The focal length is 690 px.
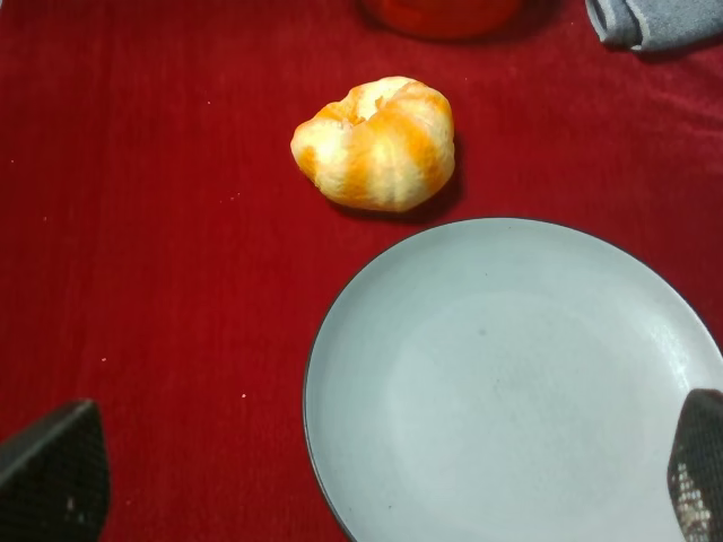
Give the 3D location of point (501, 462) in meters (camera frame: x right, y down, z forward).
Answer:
(0.072, 0.100, 0.354)

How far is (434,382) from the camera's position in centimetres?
37.7

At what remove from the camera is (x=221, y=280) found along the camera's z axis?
0.42 meters

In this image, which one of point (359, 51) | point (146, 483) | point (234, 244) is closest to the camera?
point (146, 483)

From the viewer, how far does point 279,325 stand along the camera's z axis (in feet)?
1.32

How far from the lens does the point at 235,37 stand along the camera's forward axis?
53.8 centimetres

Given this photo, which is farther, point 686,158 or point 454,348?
point 686,158

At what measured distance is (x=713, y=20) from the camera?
50.1 cm

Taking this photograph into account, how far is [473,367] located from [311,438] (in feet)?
0.32

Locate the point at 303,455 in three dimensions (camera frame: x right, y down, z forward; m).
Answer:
(-0.030, 0.099, 0.361)

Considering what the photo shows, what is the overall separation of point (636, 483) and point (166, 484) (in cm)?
23.7

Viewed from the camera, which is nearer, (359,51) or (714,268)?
(714,268)

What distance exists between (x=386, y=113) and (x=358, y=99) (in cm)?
4.3

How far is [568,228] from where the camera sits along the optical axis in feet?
1.37

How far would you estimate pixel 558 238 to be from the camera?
414 millimetres

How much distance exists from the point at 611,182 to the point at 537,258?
8.7 cm

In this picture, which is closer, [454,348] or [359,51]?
[454,348]

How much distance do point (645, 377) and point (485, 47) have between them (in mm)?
277

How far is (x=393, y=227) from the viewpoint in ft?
1.43

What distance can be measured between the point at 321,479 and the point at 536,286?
16.7 centimetres

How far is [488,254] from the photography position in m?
0.41

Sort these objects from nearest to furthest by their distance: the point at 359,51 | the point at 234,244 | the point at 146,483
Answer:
the point at 146,483 → the point at 234,244 → the point at 359,51

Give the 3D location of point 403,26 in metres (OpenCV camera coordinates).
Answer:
(0.033, -0.184, 0.527)
